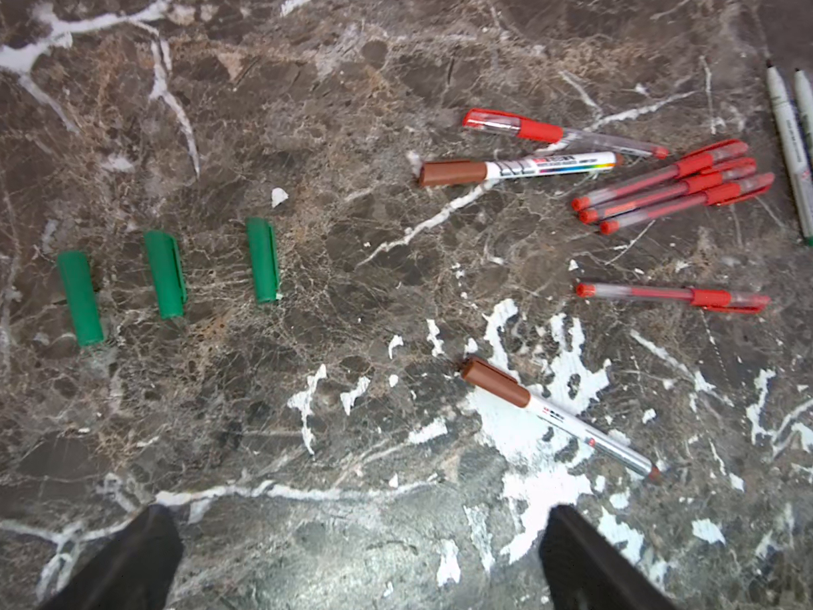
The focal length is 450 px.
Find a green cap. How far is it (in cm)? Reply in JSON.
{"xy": [262, 254], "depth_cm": 23.5}
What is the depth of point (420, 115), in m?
0.27
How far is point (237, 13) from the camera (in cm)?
25.3
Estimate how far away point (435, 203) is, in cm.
27.0
